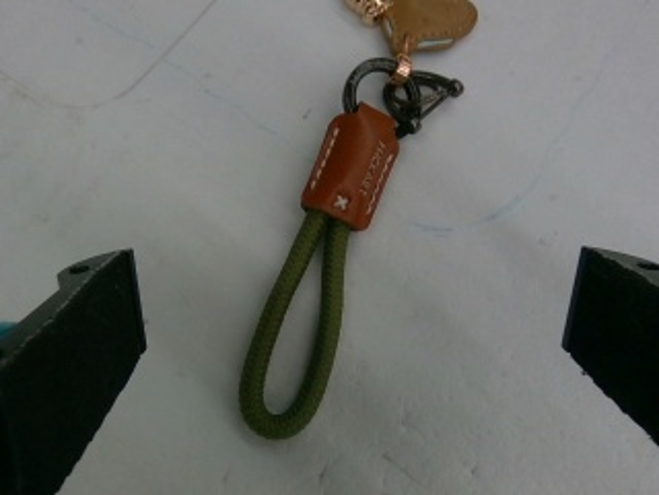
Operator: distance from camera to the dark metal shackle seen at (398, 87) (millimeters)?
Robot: 157
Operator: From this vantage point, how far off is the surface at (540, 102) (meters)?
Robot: 0.16
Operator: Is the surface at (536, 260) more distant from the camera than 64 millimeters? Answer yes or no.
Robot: Yes
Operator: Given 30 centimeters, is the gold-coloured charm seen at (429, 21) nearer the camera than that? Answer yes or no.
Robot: Yes
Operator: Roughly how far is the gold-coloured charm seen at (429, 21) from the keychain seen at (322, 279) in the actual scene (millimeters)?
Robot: 99
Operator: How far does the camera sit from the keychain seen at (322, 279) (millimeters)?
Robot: 139
